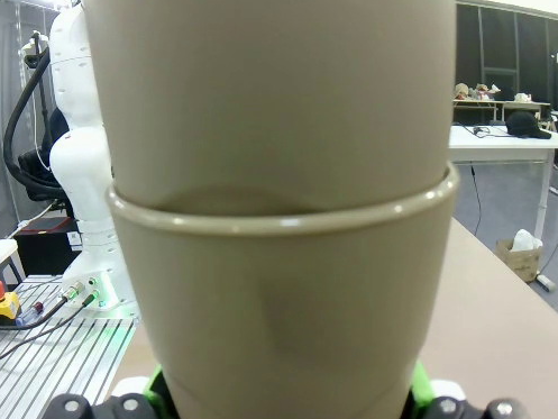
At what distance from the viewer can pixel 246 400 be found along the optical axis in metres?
0.073

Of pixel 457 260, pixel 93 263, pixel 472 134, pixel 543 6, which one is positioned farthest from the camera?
pixel 543 6

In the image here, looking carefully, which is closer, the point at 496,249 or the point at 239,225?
the point at 239,225

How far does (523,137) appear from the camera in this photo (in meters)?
1.938

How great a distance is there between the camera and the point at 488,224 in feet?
10.259

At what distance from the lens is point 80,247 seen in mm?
2155

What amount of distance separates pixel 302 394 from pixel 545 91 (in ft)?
23.359

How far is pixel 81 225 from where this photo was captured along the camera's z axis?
2.596 feet

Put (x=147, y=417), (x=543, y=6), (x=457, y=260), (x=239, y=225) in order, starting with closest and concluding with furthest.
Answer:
(x=239, y=225) < (x=147, y=417) < (x=457, y=260) < (x=543, y=6)

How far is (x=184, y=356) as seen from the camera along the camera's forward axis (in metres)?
0.073

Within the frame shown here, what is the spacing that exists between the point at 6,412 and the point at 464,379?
2.308ft

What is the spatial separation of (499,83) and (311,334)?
22.596 feet

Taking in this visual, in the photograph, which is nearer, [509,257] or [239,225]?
[239,225]

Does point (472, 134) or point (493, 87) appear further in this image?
point (493, 87)

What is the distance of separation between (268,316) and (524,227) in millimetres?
3616

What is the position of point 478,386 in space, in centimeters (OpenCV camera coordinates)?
(22.5, 19.5, 37.8)

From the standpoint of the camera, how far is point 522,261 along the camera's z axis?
218.0 cm

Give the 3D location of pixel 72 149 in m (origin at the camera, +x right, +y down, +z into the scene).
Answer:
(-0.375, -0.111, 0.658)

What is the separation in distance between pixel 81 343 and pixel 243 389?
2.588 ft

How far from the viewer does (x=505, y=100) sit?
5.599 meters

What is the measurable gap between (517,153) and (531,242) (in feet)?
2.494

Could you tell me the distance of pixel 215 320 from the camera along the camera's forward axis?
2.58 inches

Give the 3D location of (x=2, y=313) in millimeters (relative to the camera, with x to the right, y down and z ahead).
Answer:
(-631, 237, 743)
